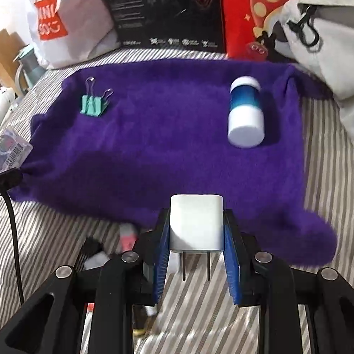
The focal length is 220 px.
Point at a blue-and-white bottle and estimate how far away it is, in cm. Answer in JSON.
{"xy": [245, 117], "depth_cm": 20.2}
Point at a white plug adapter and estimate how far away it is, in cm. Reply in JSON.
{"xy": [196, 225], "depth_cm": 10.3}
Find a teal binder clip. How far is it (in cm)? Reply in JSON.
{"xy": [93, 104], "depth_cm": 27.8}
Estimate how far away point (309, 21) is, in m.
0.16
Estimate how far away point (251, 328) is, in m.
0.14
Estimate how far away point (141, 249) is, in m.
0.08
